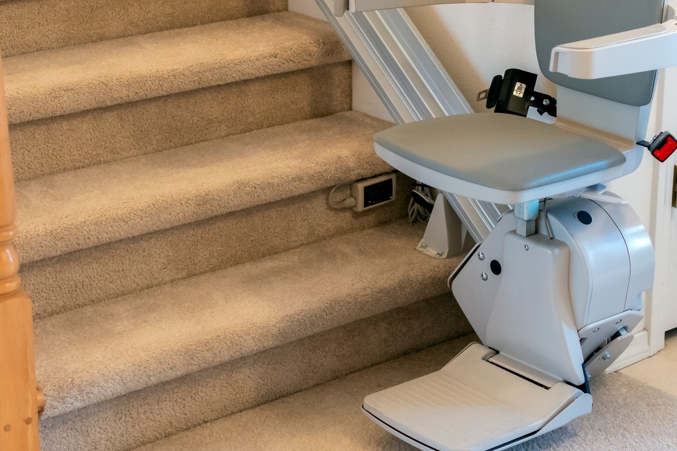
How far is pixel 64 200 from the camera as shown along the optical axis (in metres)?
2.35

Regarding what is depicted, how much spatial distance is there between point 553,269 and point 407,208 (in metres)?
0.73

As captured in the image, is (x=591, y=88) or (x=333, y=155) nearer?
(x=591, y=88)

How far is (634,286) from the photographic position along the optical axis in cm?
216

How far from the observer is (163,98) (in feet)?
8.55

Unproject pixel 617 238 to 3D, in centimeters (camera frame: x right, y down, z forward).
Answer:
(51, 2, 211)

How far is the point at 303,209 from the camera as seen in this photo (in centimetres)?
261

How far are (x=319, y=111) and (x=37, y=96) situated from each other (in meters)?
0.75

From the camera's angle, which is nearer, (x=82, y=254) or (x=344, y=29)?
(x=82, y=254)

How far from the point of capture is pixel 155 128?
2.62 metres

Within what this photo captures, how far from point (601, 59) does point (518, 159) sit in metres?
0.31

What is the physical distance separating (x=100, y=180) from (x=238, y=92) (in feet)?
1.42

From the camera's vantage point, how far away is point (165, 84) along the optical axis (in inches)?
100

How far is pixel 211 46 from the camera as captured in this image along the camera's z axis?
271cm

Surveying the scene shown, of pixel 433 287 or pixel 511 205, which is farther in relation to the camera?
pixel 433 287

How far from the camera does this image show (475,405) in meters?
2.18

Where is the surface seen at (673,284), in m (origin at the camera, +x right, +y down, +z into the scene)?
(0.75, 0.13, 2.57)

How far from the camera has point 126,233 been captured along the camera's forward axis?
232 cm

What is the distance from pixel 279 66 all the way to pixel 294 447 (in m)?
0.94

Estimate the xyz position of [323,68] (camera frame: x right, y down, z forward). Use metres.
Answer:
(-0.04, -0.39, 2.83)

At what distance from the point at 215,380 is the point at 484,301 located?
554mm
